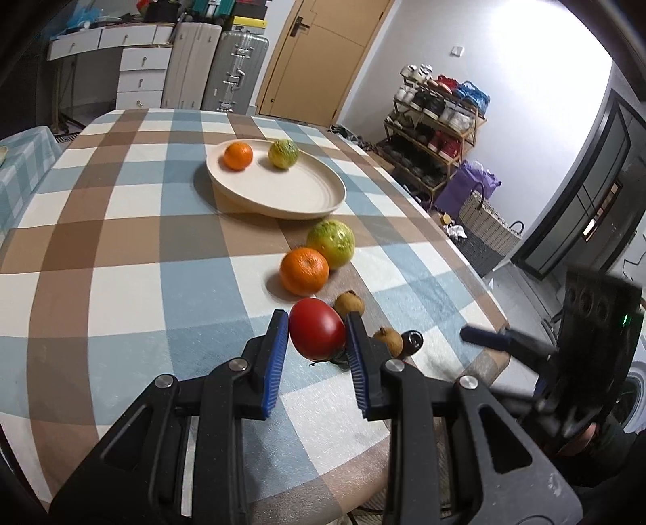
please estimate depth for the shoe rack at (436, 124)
Relative to the camera, the shoe rack at (436, 124) sits at a depth of 142.9 cm.

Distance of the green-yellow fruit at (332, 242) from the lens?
By my estimate, the green-yellow fruit at (332, 242) is 22.4 cm from the camera.

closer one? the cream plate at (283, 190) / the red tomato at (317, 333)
Out of the cream plate at (283, 190) and the red tomato at (317, 333), closest to the camera is the red tomato.

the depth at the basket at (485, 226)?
Relative to the camera, the basket at (485, 226) sits at a depth of 94.8 cm.

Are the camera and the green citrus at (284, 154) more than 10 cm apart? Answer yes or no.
yes

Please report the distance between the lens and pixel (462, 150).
Pixel (462, 150) sits 132.8 cm from the camera.

